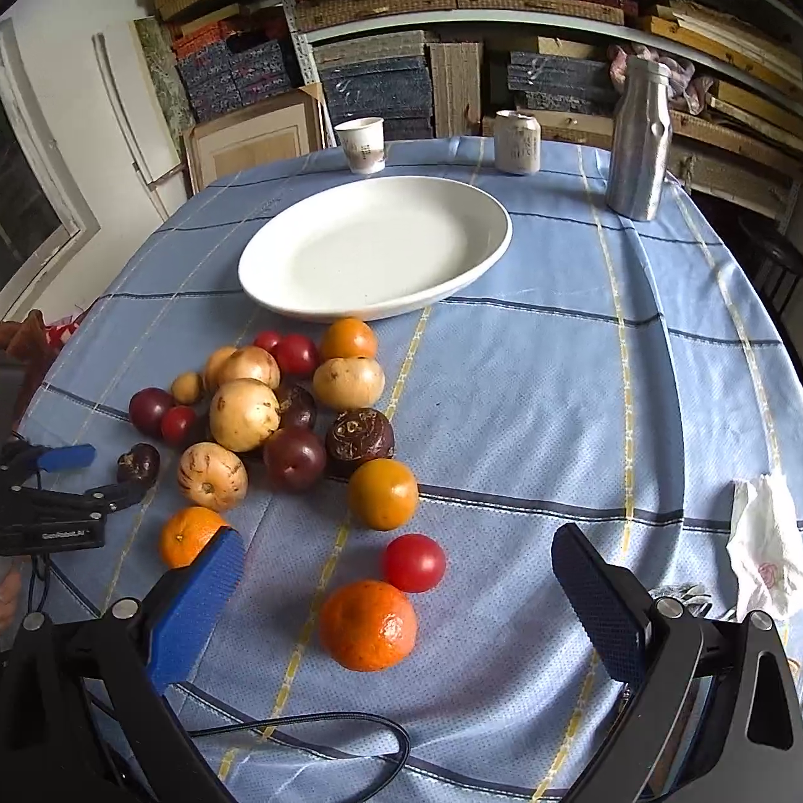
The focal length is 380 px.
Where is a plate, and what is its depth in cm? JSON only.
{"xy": [368, 249], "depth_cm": 34.4}
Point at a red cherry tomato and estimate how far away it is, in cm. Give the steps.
Pixel: (413, 559)
Endpoints: (382, 562), (445, 562)
Apparent size = 445 - 382 = 63 px
Real size ~ 3.0 cm
Distance from the camera = focal length * real size / apparent size = 380 * 3.0 / 63 = 18.1 cm
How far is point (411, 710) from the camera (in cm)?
15.0
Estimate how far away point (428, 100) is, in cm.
97.9
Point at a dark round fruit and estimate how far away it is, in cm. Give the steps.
Pixel: (361, 436)
Endpoints: (326, 452), (390, 424)
Apparent size = sqrt((390 - 326)**2 + (452 - 424)**2) = 70 px
Real size ~ 4.0 cm
Distance from the camera = focal length * real size / apparent size = 380 * 4.0 / 70 = 21.7 cm
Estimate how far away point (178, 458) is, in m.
0.254
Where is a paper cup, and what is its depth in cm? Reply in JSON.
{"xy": [361, 138], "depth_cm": 43.2}
